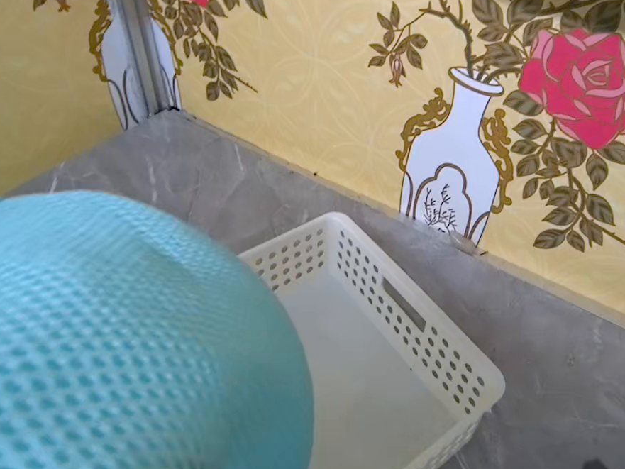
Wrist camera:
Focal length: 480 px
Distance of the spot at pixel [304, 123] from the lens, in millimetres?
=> 713 millimeters
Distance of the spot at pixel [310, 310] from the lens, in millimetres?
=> 545 millimeters
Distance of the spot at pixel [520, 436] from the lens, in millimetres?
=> 439 millimeters
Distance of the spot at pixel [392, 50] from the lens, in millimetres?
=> 562 millimeters
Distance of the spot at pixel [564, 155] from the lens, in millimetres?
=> 498 millimeters
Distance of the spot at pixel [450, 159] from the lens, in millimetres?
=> 591 millimeters
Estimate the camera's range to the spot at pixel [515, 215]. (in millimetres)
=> 574 millimeters
